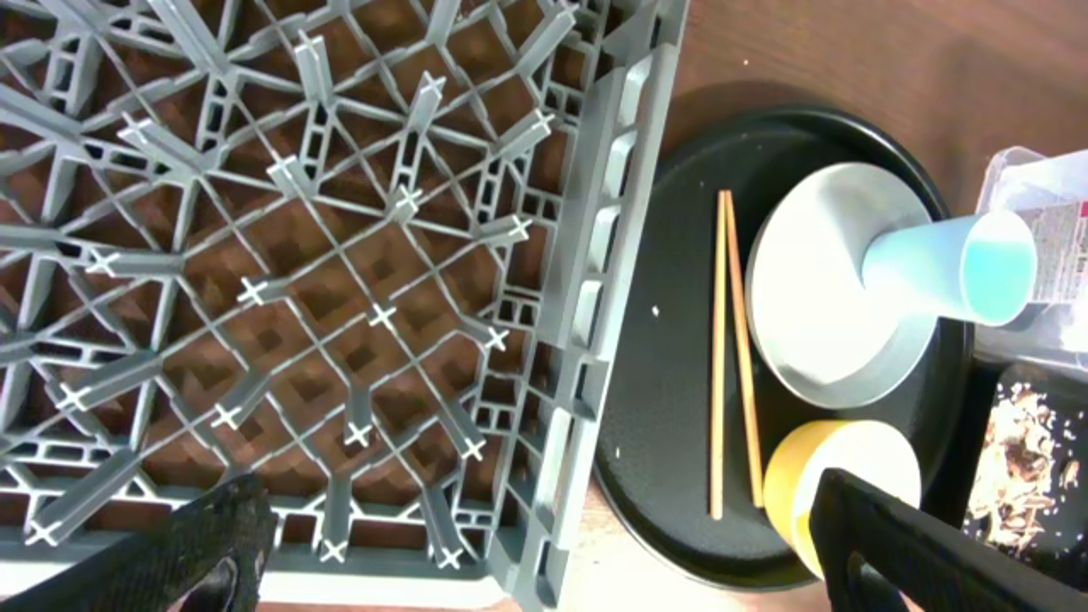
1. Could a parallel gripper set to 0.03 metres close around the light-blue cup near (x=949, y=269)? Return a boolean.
false
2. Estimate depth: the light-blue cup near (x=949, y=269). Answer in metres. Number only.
0.366
